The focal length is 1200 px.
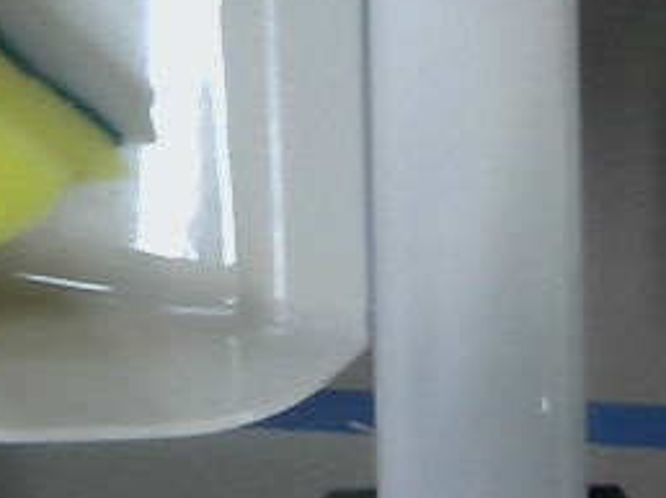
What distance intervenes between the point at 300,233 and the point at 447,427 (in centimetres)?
10.6

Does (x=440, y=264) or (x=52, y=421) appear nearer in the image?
(x=440, y=264)

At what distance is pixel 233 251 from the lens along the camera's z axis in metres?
0.243

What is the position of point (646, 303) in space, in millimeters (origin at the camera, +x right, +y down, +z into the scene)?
(63, 11, 241)

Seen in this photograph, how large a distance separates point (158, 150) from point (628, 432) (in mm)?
113

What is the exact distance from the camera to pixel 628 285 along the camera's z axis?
240mm

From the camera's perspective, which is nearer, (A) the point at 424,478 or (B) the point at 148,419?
(A) the point at 424,478

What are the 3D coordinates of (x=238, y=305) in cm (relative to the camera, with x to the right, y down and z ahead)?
(-1.9, 1.1, 24.8)

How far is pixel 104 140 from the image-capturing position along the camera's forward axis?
23.1 centimetres

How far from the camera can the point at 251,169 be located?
236 mm

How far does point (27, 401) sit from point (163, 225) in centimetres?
4.2

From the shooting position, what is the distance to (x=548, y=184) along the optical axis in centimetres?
13.4

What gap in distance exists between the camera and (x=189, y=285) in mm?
247

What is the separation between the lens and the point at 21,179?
0.214 m

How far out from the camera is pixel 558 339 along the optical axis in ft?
0.450

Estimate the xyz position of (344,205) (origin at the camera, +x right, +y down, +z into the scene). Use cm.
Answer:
(0.2, -0.9, 23.5)

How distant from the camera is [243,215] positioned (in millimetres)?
240

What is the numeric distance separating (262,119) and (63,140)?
3.8cm

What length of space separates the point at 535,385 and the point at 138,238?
125mm
